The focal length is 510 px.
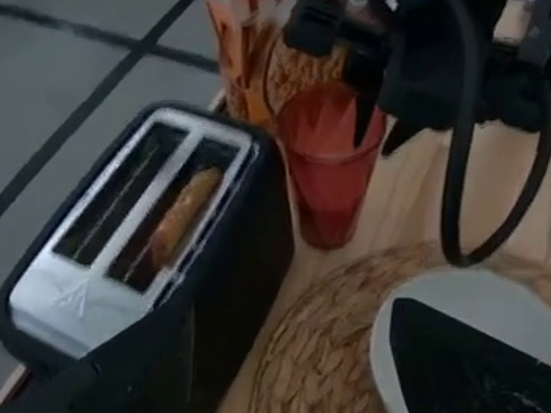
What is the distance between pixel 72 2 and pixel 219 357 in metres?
2.429

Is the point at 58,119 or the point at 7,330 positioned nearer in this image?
the point at 7,330

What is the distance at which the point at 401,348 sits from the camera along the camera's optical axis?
101mm

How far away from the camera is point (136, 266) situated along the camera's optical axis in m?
0.332

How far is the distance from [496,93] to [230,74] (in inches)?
12.21

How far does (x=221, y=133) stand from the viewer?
400mm

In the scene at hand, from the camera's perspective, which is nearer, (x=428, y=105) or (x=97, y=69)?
(x=428, y=105)

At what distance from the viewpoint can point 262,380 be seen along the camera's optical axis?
1.485 feet

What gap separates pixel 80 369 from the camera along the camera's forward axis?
0.069 meters

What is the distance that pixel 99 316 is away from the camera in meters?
0.312

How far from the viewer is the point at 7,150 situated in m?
1.828

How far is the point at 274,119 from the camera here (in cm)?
61.4

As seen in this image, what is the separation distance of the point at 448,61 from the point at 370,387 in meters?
0.284

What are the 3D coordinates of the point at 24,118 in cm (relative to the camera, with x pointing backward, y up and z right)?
(-192.6, 33.9, -96.6)

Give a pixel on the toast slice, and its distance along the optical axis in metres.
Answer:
(179, 213), 0.349 metres

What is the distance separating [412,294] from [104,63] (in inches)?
77.85

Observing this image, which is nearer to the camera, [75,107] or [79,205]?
[79,205]

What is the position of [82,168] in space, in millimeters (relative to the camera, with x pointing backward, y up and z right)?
(-1750, 133, -675)
